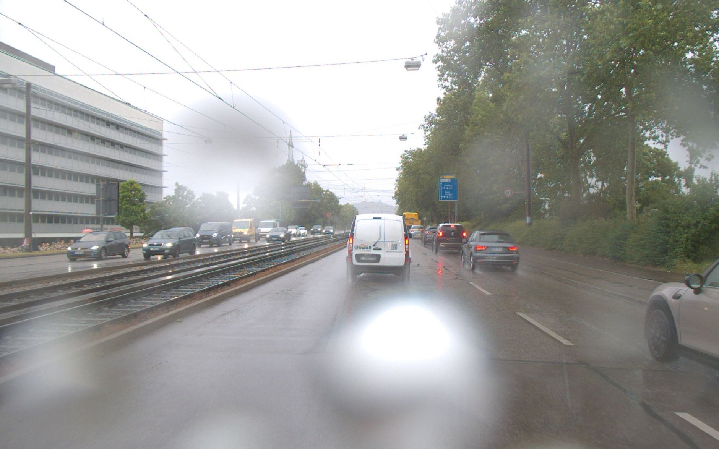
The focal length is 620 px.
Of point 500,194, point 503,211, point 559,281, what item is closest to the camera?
point 559,281

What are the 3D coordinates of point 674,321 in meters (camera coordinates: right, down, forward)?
(3.66, 1.07, 7.12)

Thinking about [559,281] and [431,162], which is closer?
[559,281]

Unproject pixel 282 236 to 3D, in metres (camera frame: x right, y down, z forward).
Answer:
(-7.81, 1.15, 62.97)

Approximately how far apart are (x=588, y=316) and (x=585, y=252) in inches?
784

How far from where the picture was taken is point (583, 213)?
3527cm

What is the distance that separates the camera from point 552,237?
113 feet

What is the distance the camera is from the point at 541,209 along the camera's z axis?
5655cm

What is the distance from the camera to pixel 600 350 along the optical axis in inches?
314

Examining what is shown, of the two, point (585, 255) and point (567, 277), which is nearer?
point (567, 277)

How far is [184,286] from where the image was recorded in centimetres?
1853

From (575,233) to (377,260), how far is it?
18.9 meters

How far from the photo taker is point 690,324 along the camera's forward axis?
6.80 metres

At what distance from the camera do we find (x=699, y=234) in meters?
20.4

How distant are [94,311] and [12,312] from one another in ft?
5.16

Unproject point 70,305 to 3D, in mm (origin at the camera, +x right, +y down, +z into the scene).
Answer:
(-6260, 1664, 13460)

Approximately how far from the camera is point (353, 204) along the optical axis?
15.9m

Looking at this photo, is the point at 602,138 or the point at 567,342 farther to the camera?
the point at 602,138

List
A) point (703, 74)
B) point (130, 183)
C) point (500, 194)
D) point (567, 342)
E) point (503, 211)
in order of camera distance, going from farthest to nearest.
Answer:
1. point (130, 183)
2. point (503, 211)
3. point (500, 194)
4. point (703, 74)
5. point (567, 342)

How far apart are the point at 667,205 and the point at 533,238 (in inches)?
690

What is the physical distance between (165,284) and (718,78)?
21.9m

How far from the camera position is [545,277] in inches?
806

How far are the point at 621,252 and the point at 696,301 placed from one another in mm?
19664
